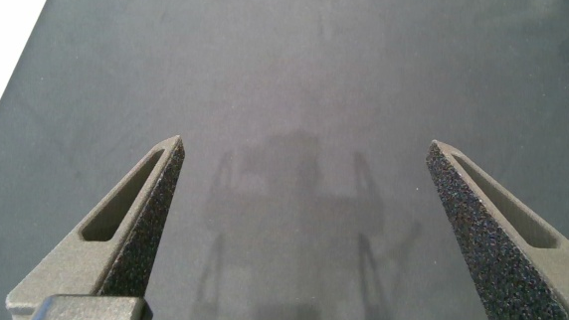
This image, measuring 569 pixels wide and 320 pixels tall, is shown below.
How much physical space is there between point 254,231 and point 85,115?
0.590ft

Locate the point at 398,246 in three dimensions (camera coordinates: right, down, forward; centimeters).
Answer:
(8.3, 6.3, 23.7)

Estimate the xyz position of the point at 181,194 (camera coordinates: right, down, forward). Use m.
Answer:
(-0.080, 0.027, 0.250)

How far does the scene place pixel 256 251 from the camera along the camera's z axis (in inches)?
9.21

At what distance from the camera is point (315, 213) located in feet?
0.806

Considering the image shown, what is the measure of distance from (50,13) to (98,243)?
359 millimetres

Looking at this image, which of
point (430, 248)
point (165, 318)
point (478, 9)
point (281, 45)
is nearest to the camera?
point (165, 318)

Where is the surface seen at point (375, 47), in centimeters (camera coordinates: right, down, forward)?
(8.7, -10.8, 30.9)

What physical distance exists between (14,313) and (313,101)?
0.249 meters

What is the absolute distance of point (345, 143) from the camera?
269 millimetres

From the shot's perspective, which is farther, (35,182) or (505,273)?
(35,182)

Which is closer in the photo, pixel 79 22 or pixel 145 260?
pixel 145 260

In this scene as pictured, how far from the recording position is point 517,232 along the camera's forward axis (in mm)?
89

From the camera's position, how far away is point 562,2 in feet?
1.096

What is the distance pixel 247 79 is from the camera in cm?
29.3

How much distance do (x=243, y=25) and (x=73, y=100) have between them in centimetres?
17.2

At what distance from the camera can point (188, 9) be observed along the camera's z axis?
1.067 ft

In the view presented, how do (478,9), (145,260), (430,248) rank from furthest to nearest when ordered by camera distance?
1. (478,9)
2. (430,248)
3. (145,260)

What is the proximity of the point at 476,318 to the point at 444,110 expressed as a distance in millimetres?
163

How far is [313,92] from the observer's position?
0.288 meters

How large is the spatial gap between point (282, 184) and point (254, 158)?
0.104ft

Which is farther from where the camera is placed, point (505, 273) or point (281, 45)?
point (281, 45)

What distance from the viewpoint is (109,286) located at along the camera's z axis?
0.068 meters
